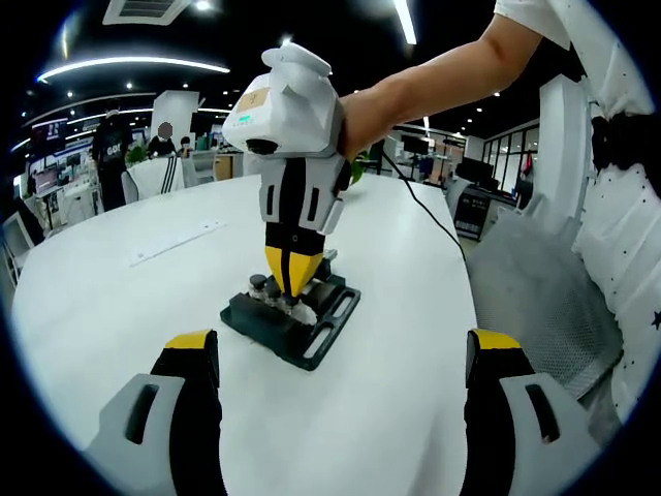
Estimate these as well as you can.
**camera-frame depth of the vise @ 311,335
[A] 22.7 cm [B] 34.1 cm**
A

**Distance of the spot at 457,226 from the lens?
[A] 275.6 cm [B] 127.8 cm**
A

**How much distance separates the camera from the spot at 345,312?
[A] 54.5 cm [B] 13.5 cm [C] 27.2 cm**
C

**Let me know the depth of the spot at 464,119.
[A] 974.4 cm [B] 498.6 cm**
B

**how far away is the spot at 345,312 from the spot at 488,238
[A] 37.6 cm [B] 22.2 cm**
A

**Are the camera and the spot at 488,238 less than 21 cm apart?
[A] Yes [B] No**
B

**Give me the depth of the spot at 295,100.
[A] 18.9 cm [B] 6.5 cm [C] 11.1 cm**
C

